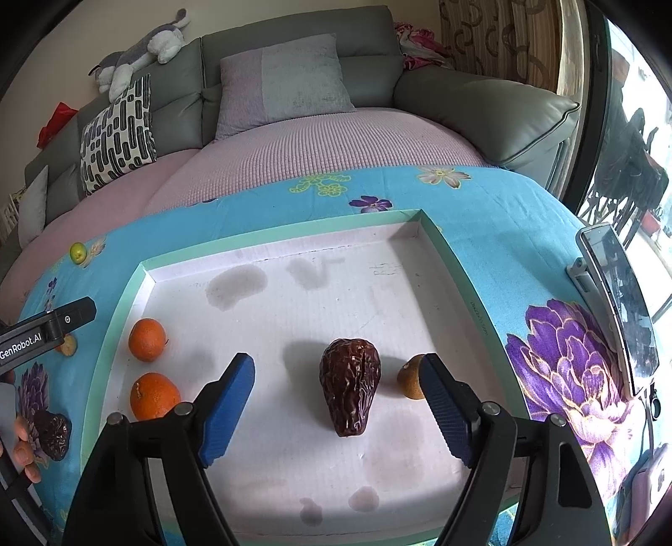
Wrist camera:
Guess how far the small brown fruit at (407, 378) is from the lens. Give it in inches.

~5.1 inches.

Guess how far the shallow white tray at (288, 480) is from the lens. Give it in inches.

~4.5 inches.

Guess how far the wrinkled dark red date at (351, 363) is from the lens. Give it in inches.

~5.1 inches.

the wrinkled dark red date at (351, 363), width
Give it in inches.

~1.1 inches.

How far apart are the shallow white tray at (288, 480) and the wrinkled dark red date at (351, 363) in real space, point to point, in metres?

~0.080 metres.

